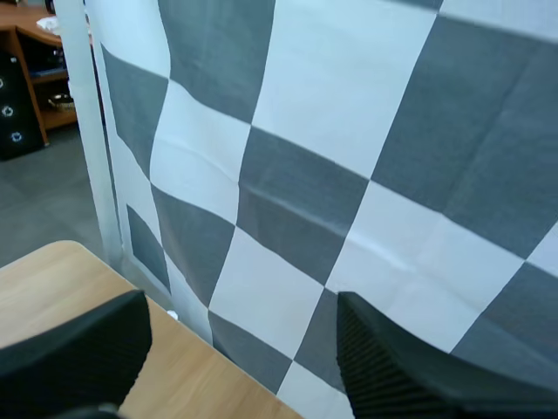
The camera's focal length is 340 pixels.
Which is farther from the spot the photo was taken from, the spot at pixel x=156, y=283 or the spot at pixel x=274, y=122?
Answer: The spot at pixel x=156, y=283.
i need the depth for the spot at pixel x=207, y=395
Use inches.
Answer: ~20.2 in.
Which is the more faraway one, the spot at pixel x=123, y=329 or the spot at pixel x=502, y=41?
Answer: The spot at pixel x=502, y=41.
Depth to the spot at pixel x=506, y=172, please. Use inches.
Answer: ~10.6 in.
How far away from the viewer does the spot at pixel x=166, y=123 sit, in inches?
Answer: ~18.6 in.
